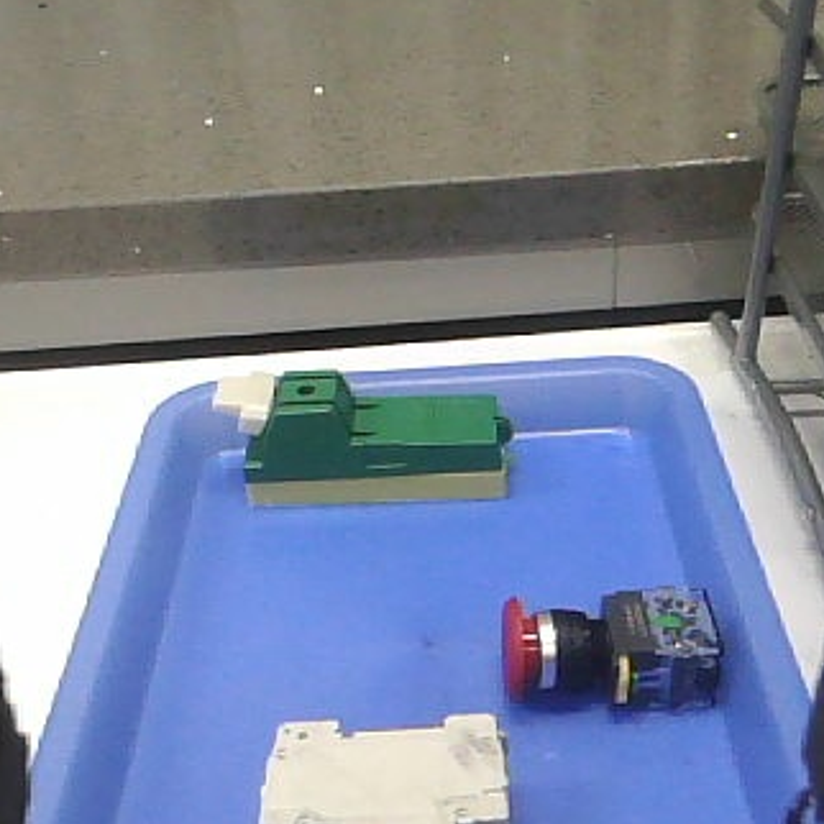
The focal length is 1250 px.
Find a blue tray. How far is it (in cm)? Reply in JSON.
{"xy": [236, 618], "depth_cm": 51.4}
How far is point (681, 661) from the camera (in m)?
0.443
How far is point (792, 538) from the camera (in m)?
0.536
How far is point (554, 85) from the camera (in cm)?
75.2
